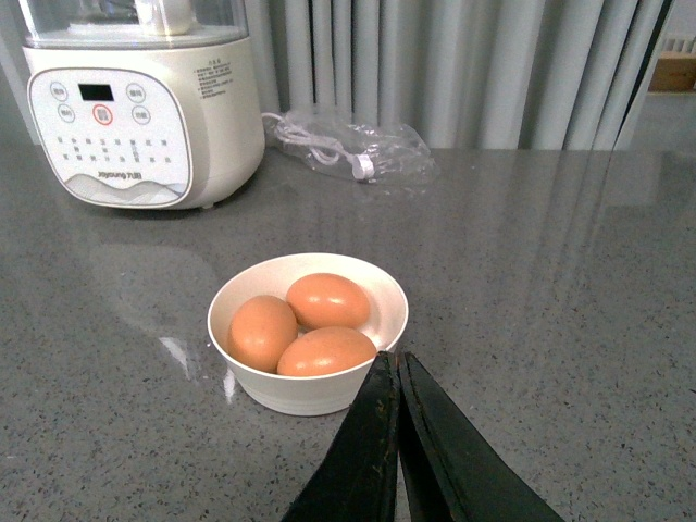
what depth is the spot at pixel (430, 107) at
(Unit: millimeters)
approximately 666 millimeters

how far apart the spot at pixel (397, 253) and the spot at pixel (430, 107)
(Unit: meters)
approximately 0.36 meters

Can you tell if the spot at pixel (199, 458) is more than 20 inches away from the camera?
no

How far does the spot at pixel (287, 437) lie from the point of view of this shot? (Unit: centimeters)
approximately 24 centimeters

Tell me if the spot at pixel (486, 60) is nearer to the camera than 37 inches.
yes

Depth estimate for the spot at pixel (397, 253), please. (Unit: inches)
approximately 16 inches

